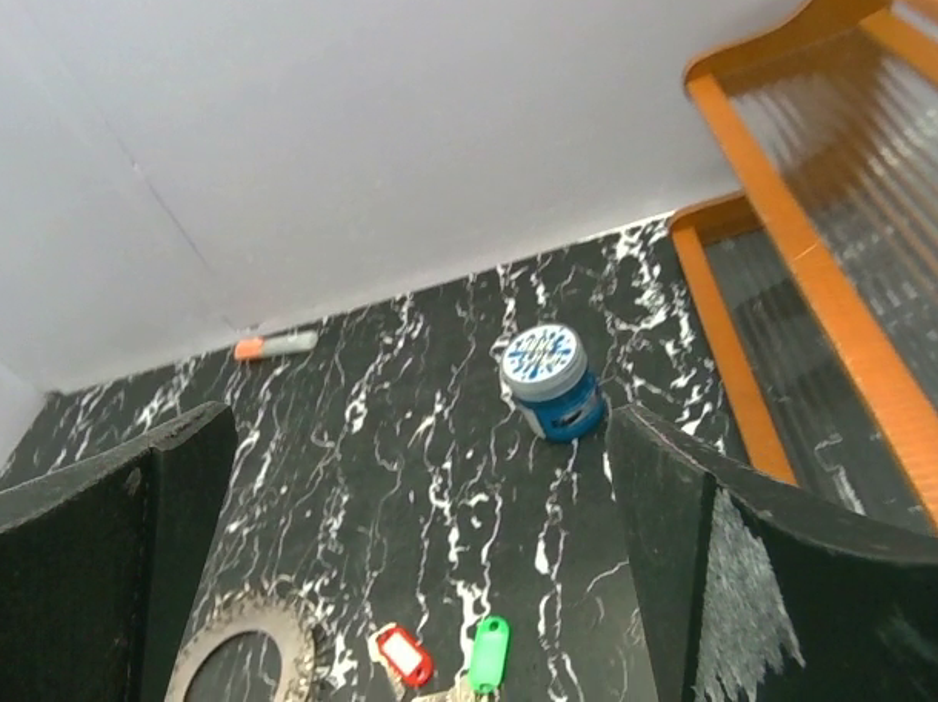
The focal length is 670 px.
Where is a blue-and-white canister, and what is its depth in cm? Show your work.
Pixel: (549, 380)
Edge pixels: (527, 331), (576, 439)
Apparent size = sqrt((576 - 527)^2 + (439 - 331)^2) = 119 px
Physical size: about 9.2 cm
Depth = focal length * physical size / apparent size = 670 * 9.2 / 119 = 51.8 cm
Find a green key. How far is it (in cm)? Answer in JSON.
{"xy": [494, 632], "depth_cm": 43.4}
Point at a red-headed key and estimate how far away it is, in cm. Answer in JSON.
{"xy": [405, 655], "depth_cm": 44.6}
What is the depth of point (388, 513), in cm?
54.8
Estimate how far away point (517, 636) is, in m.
0.428
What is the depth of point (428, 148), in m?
0.683
